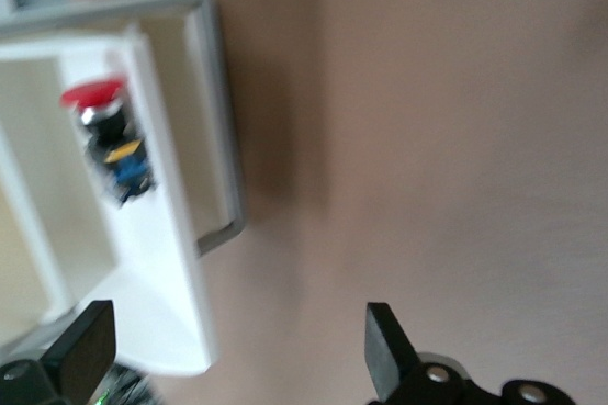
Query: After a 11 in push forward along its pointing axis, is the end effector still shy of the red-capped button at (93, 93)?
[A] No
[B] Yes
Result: [A]
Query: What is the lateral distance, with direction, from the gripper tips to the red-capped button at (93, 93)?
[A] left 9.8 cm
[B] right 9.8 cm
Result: [A]
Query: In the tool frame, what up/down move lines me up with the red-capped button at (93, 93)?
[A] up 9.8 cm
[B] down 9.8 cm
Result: [A]
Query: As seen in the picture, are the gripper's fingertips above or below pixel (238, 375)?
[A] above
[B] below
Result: [A]
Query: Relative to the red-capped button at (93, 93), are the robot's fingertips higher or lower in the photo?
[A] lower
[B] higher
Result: [A]
